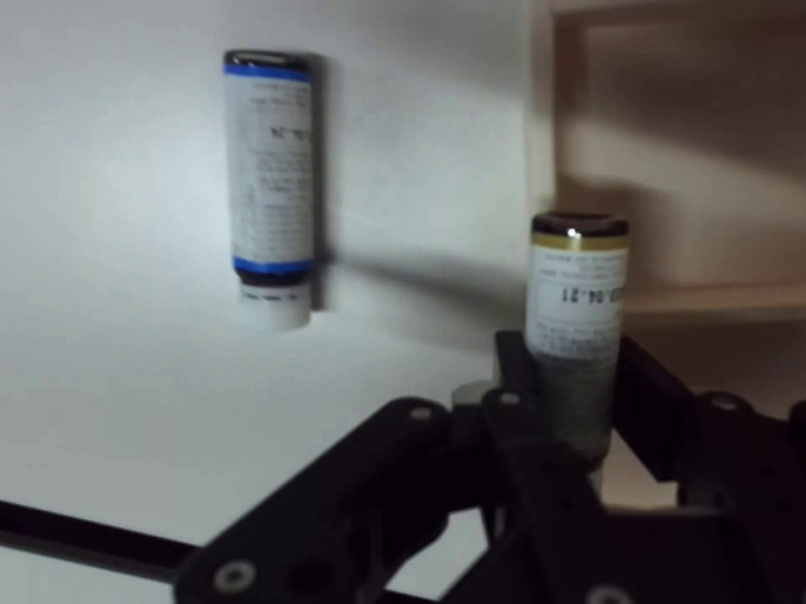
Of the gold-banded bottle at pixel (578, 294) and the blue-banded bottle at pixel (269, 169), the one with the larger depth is the blue-banded bottle.
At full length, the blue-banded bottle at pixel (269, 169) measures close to 8cm.
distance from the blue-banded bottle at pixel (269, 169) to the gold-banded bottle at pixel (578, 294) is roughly 10cm
